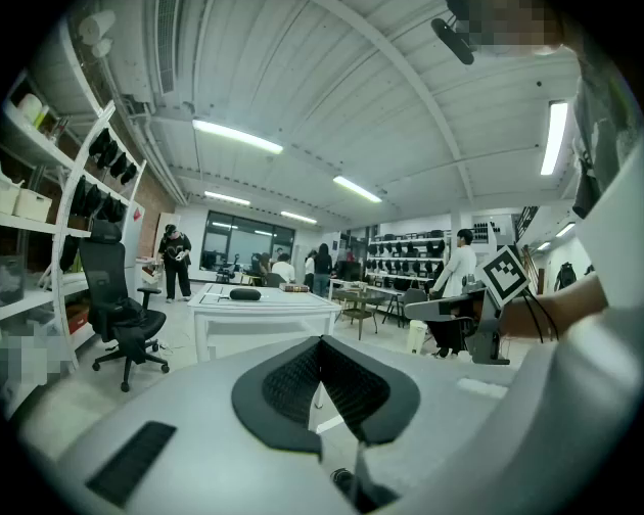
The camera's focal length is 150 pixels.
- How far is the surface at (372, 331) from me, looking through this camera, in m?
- Depth: 2.514 metres.
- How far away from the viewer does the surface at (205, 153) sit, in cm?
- Approximately 231.4 centimetres.
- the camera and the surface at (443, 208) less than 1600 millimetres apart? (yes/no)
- No.
